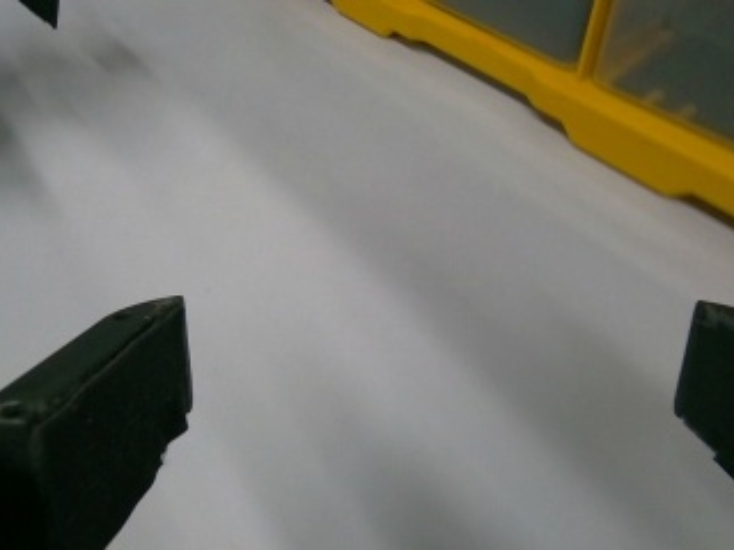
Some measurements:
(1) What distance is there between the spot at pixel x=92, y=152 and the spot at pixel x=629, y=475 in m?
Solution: 0.28 metres
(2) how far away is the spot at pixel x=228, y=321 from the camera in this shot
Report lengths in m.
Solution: 0.19 metres
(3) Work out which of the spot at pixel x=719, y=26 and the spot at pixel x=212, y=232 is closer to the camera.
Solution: the spot at pixel x=719, y=26
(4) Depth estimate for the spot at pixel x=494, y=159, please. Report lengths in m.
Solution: 0.23 metres
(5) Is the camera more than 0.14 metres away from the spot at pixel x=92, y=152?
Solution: yes
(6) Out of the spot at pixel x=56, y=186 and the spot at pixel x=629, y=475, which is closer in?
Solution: the spot at pixel x=629, y=475
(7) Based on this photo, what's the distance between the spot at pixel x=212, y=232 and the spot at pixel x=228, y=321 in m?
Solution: 0.05 metres
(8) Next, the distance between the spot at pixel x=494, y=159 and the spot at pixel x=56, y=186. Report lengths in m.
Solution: 0.21 metres
